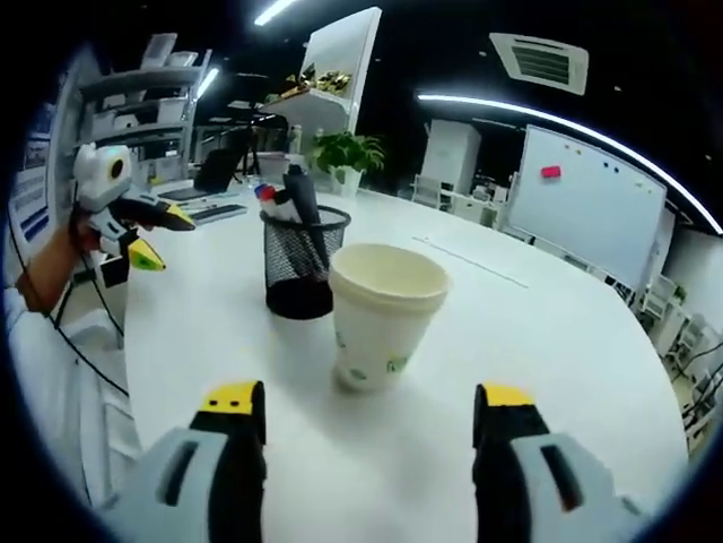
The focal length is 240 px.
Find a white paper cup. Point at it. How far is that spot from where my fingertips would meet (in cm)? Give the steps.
Where the fingertips would meet: at (391, 368), depth ≈ 12.8 cm
White paper cup: at (398, 316), depth ≈ 11.9 cm
Ahead = object depth - fingertip depth = 11.9 - 12.8 = -0.9 cm
Right of the fingertips ≈ 0.2 cm
Down from the fingertips ≈ -3.3 cm
Straight-line distance = sqrt(ahead^2 + right^2 + down^2) = sqrt((-0.9)^2 + 0.2^2 + (-3.3)^2) = 3.4 cm
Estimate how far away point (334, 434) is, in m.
0.126
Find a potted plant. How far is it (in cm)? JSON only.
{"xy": [342, 155], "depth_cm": 92.8}
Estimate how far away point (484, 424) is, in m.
0.070
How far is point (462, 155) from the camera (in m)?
4.978
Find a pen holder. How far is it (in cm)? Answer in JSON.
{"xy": [297, 249], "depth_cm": 19.7}
